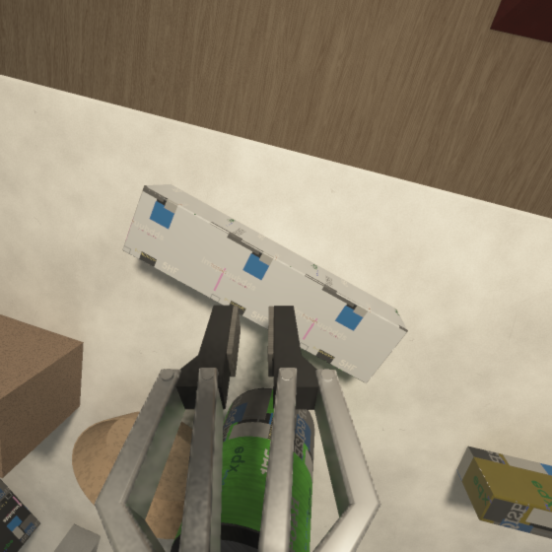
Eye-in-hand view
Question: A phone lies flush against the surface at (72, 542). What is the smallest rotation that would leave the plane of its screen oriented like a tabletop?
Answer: 90 degrees.

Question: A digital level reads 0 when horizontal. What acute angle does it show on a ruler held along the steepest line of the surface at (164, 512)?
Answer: 58 degrees.

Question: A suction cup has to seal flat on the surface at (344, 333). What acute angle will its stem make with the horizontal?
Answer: 90 degrees.

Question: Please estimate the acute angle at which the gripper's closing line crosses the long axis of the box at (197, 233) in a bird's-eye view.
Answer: 27 degrees.

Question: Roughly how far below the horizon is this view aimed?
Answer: 70 degrees.

